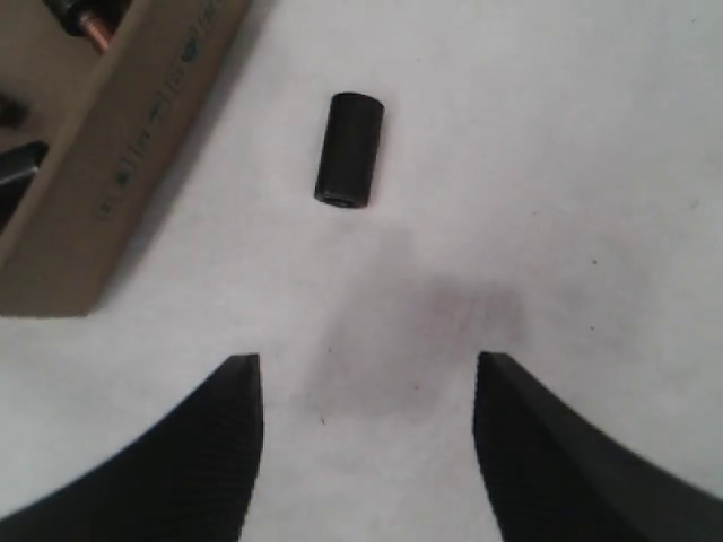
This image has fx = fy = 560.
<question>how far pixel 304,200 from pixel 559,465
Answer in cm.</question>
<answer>Around 14.0 cm</answer>
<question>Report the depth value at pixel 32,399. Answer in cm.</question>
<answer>Around 19.2 cm</answer>
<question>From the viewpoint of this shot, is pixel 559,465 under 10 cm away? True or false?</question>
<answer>True</answer>
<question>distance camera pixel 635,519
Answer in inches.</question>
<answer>Around 2.4 in</answer>
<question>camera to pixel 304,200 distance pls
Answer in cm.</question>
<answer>Around 19.9 cm</answer>
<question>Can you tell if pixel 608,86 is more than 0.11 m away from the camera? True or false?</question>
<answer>True</answer>
